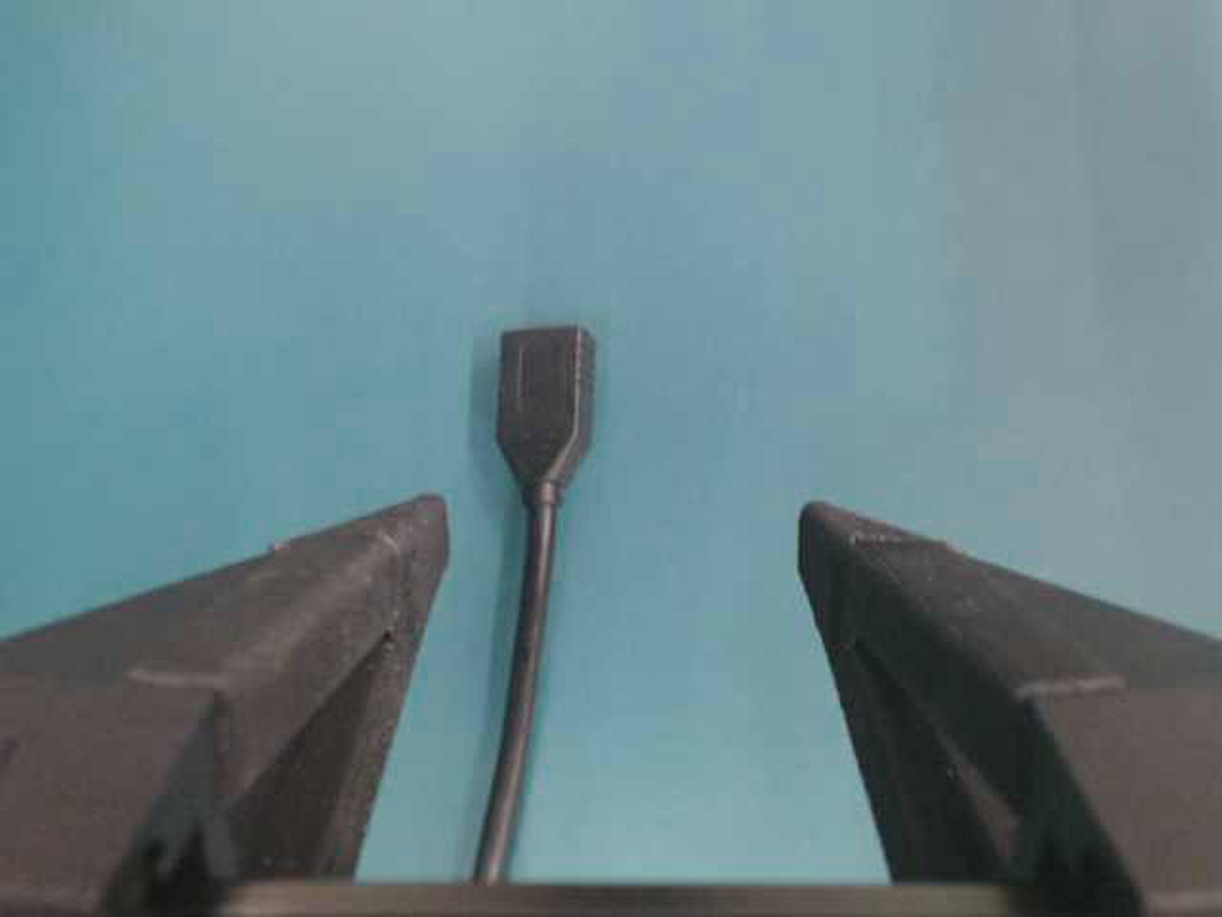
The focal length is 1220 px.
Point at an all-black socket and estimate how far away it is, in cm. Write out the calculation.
Position in the image: (548, 400)
Endpoints: (526, 782), (549, 328)
Size in pixels = sqrt((549 - 526)**2 + (782 - 328)**2) = 455 px
Real size ~ 8.7 cm
Distance = focal length * real size / size in pixels = 1220 * 8.7 / 455 = 23.3 cm
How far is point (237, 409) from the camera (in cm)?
24.8
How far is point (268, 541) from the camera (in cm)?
24.2
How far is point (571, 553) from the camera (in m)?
0.237
